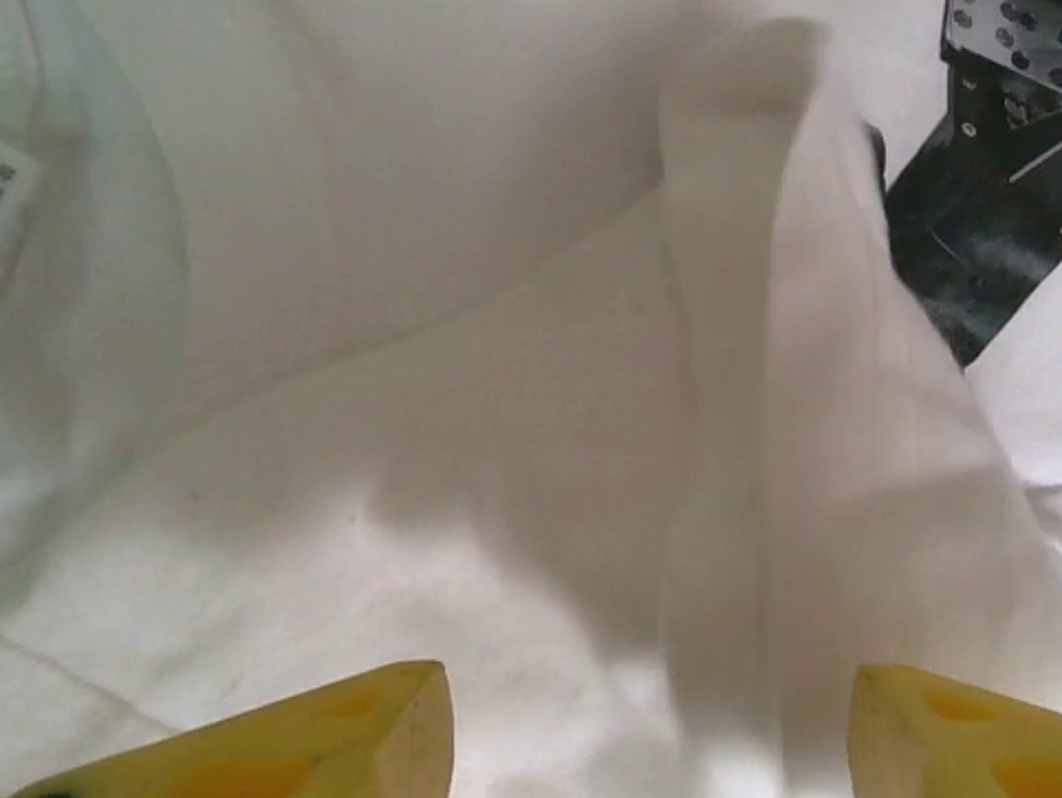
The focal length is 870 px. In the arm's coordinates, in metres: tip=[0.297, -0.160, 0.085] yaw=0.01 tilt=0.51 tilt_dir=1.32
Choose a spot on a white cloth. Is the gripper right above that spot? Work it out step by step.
White cloth: at (668, 483)
Where the gripper would land: (590, 579)
Error right in the picture ≈ 0.015 m
Error up in the picture ≈ 0.019 m
Picture right, in the arm's axes = (cos(yaw), sin(yaw)) = (cos(0.01), sin(0.01)) = (1.000, 0.010)
Picture up, in the arm's axes = (-sin(yaw), cos(yaw)) = (-0.010, 1.000)
Move = error right × picture right + error up × picture up = 0.015 × (1.000, 0.010) + 0.019 × (-0.010, 1.000) = (0.015, 0.019) m
Target = tip + move = (0.297, -0.160) + (0.015, 0.019) = (0.312, -0.141) m
Length of the move = √(0.015² + 0.019²) = 0.024 m
Lined up (within 0.02 m)? 0.024 ≥ 0.02, so no
